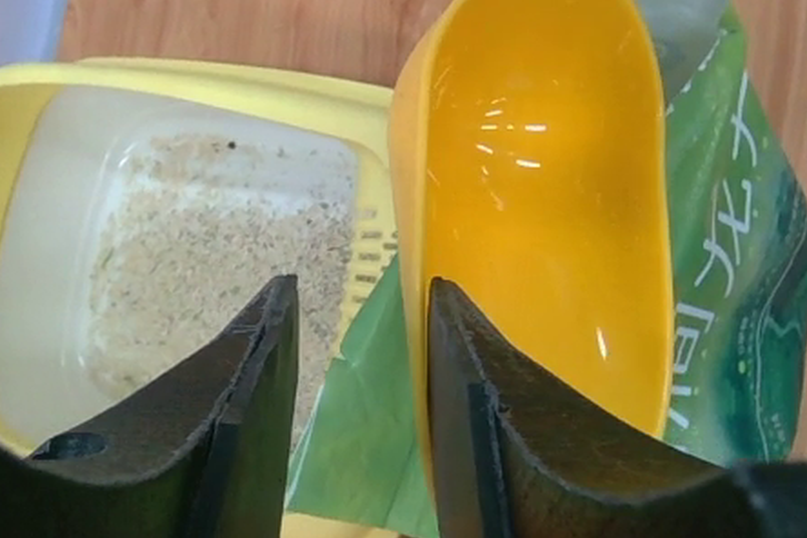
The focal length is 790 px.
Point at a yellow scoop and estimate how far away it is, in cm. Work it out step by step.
Location: (528, 104)
Endpoints: (391, 121), (661, 97)
Span in the image = sqrt((661 - 391)^2 + (121 - 97)^2) = 271 px
Physical span ≈ 6.0 cm
Depth = focal length * physical span / span in the image = 790 * 6.0 / 271 = 17.5 cm
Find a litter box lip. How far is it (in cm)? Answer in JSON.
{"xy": [318, 104], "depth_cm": 44.3}
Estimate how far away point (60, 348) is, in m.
0.62
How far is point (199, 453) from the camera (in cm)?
7.1
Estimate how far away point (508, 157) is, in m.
0.18
